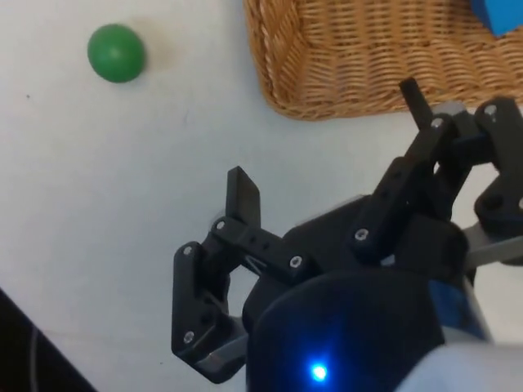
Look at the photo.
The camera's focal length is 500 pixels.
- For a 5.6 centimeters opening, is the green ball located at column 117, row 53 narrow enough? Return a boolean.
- true
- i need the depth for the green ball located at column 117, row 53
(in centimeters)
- The camera sees the green ball located at column 117, row 53 at a depth of 37.5 centimeters.
